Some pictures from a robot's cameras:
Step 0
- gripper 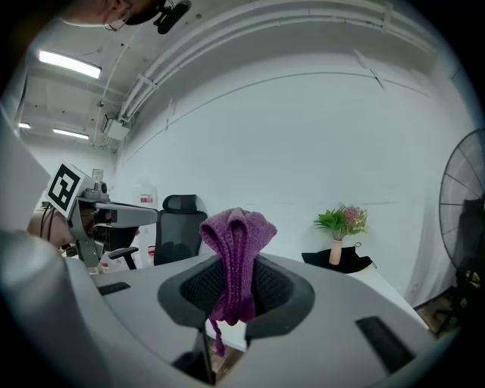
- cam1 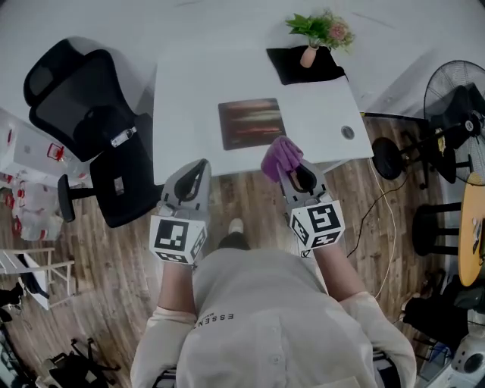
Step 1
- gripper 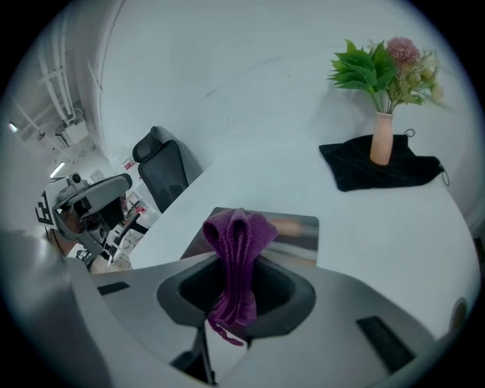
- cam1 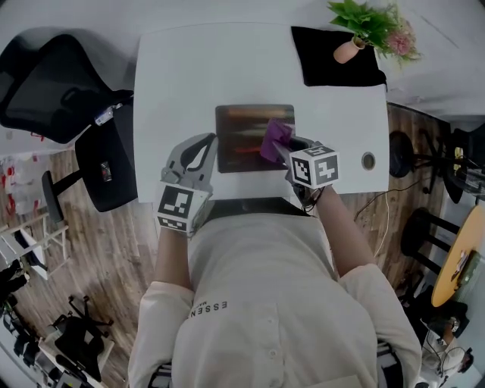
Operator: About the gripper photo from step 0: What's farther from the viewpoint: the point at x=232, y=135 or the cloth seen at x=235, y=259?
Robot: The point at x=232, y=135.
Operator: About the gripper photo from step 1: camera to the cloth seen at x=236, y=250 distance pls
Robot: 8.1 cm.
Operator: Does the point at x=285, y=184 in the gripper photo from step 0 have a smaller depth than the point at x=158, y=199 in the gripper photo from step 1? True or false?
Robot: True.
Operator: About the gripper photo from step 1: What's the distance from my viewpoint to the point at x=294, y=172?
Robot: 29.4 cm.
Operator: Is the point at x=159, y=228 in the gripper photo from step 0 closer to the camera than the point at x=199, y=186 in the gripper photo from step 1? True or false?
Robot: False.
